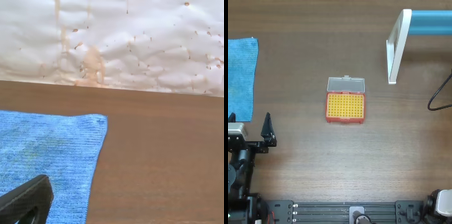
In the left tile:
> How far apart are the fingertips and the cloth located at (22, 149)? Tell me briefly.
About 12.6in.
